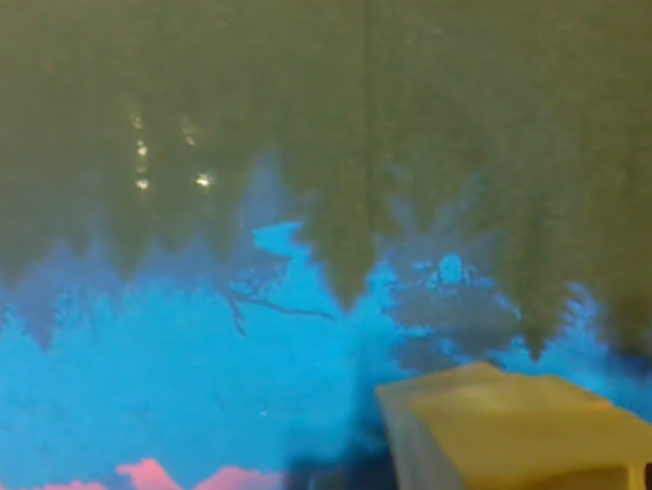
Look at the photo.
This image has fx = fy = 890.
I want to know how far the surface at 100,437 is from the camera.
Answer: The estimated depth of the surface at 100,437 from the camera is 433 millimeters.
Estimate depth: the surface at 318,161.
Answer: The camera is separated from the surface at 318,161 by 443 millimeters.
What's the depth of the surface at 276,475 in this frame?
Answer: The distance between the lens and the surface at 276,475 is 439 millimeters.
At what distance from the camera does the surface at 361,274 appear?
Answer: In camera coordinates, the surface at 361,274 has a depth of 443 millimeters.
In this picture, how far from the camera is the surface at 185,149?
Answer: The surface at 185,149 sits 438 millimeters from the camera.
